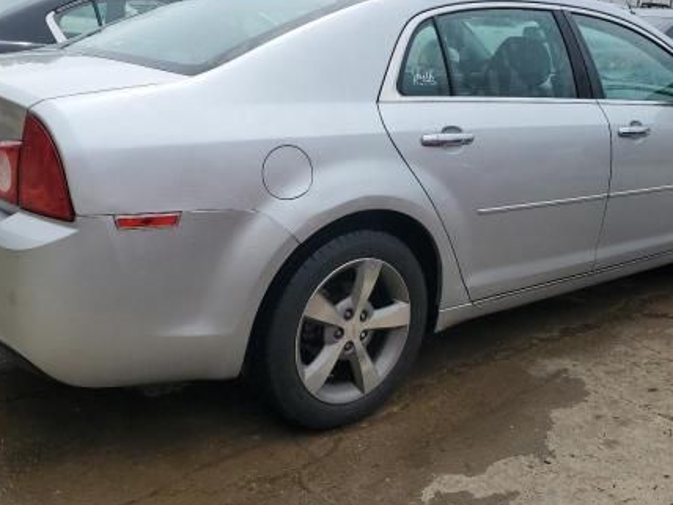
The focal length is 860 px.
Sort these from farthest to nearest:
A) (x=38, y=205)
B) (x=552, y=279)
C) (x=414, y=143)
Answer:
1. (x=552, y=279)
2. (x=414, y=143)
3. (x=38, y=205)

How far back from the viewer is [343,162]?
2.77 metres

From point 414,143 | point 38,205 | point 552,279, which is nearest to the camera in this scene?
point 38,205

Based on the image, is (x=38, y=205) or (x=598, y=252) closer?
(x=38, y=205)

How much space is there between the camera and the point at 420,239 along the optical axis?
3.11m

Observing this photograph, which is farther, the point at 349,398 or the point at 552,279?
the point at 552,279

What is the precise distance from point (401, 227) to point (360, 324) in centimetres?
37

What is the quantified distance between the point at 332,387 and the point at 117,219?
1.05m

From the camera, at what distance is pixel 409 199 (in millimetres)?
2931

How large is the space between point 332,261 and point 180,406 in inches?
34.3

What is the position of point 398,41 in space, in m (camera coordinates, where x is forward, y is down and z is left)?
(3.04, -0.75, -0.22)

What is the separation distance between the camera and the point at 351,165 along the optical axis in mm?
2786

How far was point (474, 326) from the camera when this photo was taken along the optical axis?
13.3ft

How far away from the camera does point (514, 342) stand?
390cm

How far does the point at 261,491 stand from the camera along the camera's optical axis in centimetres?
268

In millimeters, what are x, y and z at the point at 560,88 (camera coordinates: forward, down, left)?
(3584, -690, -946)

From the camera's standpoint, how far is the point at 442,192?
3.04m

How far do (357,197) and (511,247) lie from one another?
89 centimetres

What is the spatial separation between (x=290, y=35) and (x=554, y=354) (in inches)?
72.9

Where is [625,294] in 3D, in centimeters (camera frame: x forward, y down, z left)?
(459, 23, -154)

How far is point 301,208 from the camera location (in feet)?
8.70

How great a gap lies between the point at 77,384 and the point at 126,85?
0.90 m

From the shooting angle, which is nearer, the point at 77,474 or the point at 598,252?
the point at 77,474
